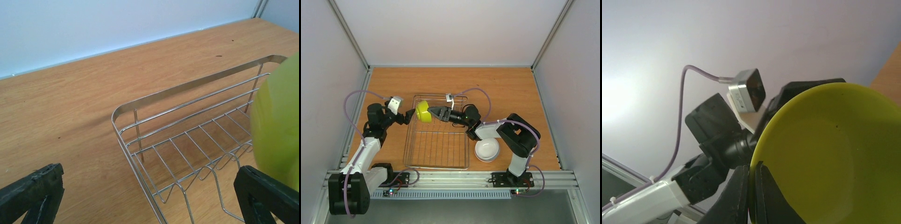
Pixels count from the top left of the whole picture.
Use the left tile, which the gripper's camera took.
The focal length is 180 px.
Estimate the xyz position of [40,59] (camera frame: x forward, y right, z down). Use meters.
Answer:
(0.458, -0.272, -0.129)

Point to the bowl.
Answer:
(278, 126)

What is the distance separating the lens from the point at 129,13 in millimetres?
498

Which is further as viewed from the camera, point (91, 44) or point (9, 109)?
point (91, 44)

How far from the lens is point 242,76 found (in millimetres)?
453

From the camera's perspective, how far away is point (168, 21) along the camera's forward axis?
580 millimetres

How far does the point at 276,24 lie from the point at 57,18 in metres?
0.769

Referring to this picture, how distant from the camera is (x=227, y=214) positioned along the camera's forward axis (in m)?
0.236

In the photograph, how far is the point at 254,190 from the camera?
0.078 meters

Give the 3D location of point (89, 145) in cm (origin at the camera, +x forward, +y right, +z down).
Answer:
(30.0, -9.5, 5.8)

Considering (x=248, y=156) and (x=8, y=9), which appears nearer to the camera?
(x=248, y=156)

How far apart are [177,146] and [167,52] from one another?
1.028ft

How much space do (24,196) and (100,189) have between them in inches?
7.98

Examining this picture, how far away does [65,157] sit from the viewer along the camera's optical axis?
28.4 centimetres

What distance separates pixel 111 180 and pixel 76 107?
168mm

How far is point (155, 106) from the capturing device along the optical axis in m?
0.369

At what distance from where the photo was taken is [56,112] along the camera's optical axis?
1.142 ft

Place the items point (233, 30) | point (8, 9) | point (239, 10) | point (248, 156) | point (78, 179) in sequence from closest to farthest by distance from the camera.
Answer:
point (78, 179) → point (248, 156) → point (8, 9) → point (233, 30) → point (239, 10)
